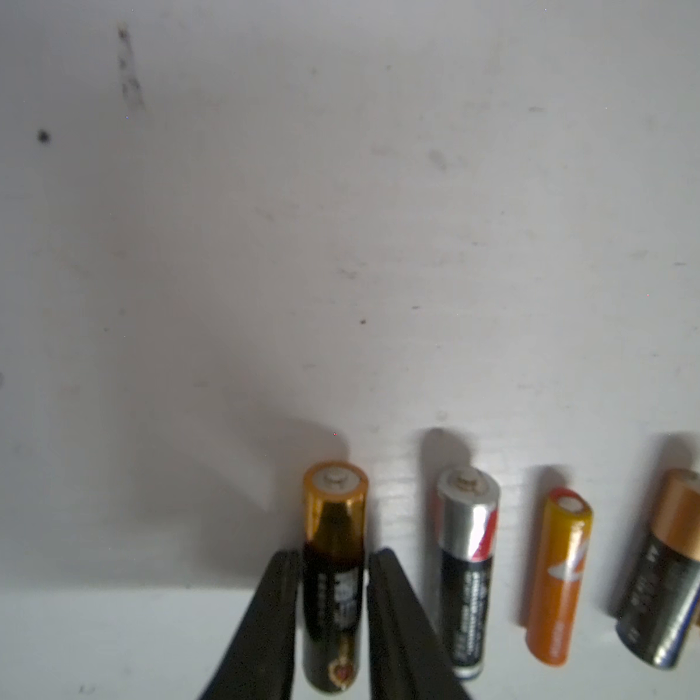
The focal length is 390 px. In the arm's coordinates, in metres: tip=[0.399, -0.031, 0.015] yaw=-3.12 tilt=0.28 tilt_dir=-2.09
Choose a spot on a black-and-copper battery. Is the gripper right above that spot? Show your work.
Black-and-copper battery: pixel (335, 485)
Where the gripper would land: (336, 565)
Gap right in the image ~ -0.001 m
Gap up in the image ~ 0.025 m
Image right, in the arm's axes = (cos(yaw), sin(yaw)) = (cos(-3.12), sin(-3.12)) = (-1.000, -0.022)
Image up, in the arm's axes = (-sin(yaw), cos(yaw)) = (0.022, -1.000)
Move = gap right * image right + gap up * image up = -0.001 * (-1.000, -0.022) + 0.025 * (0.022, -1.000) = (0.002, -0.025) m
Goal = tip + move = (0.399, -0.031) + (0.002, -0.025) = (0.401, -0.056) m
Length of the move = sqrt(0.002**2 + (-0.025)**2) = 0.025 m
Lined up (within 0.02 m)? 0.025 >= 0.02, so no
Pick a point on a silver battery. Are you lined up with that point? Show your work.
Silver battery: pixel (467, 492)
Where the gripper would land: (336, 565)
Gap right in the image ~ 0.027 m
Gap up in the image ~ 0.021 m
Image right, in the arm's axes = (cos(yaw), sin(yaw)) = (cos(-3.12), sin(-3.12)) = (-1.000, -0.022)
Image up, in the arm's axes = (-sin(yaw), cos(yaw)) = (0.022, -1.000)
Move = gap right * image right + gap up * image up = 0.027 * (-1.000, -0.022) + 0.021 * (0.022, -1.000) = (-0.027, -0.022) m
Goal = tip + move = (0.399, -0.031) + (-0.027, -0.022) = (0.372, -0.053) m
Length of the move = sqrt((-0.027)**2 + (-0.022)**2) = 0.035 m
Lined up (within 0.02 m)? 0.035 >= 0.02, so no
